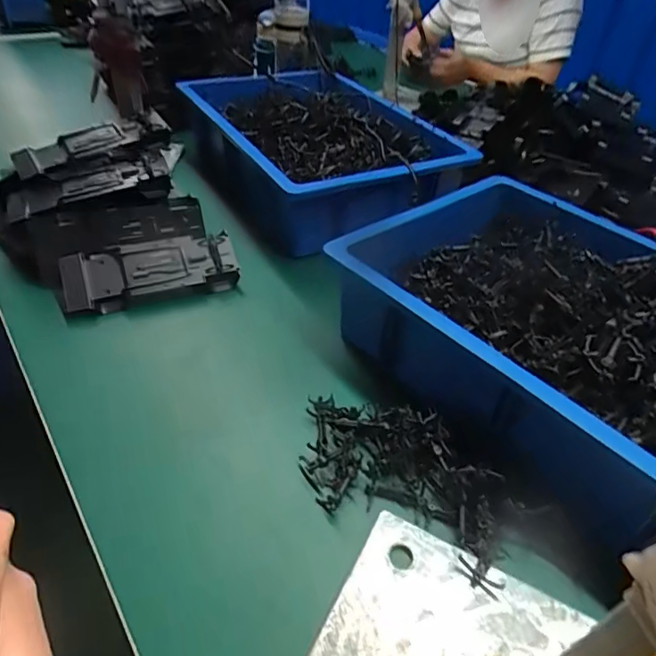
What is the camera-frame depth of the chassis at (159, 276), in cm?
59.3
